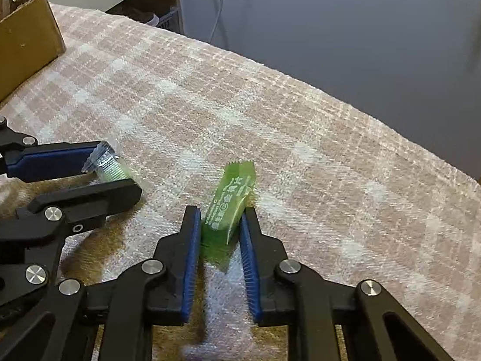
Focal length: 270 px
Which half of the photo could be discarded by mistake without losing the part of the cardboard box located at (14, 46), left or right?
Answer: right
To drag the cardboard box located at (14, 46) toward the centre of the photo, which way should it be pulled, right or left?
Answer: right
